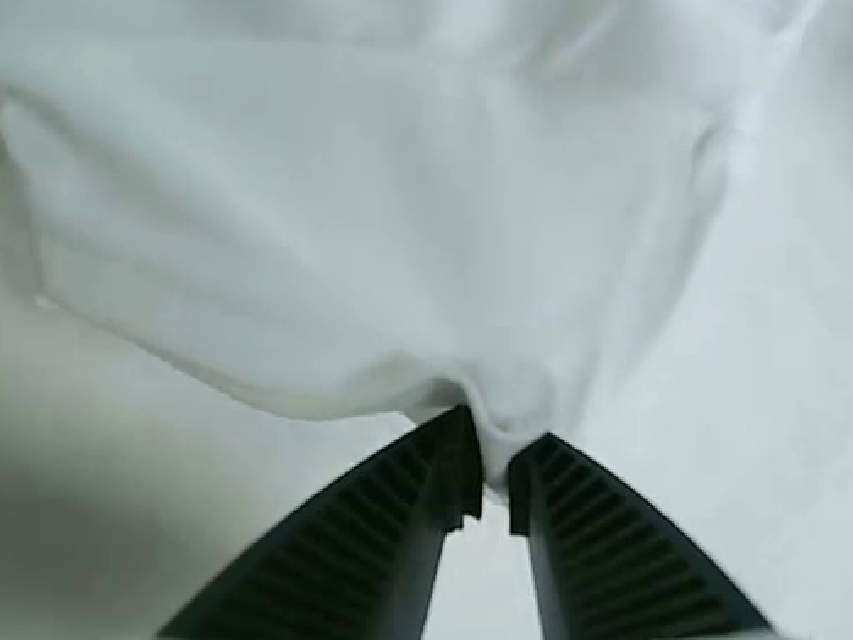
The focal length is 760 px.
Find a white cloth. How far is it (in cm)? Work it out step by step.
Location: (359, 166)
Opposite edges: (2, 202), (716, 202)
Size in the image = 716 − 2 = 714 px
Real size ≈ 14.2 cm
Distance = focal length × real size ÷ size in the image = 760 × 14.2 ÷ 714 = 15.1 cm
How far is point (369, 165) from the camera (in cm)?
14.9
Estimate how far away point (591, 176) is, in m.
0.154
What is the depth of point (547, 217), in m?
0.154
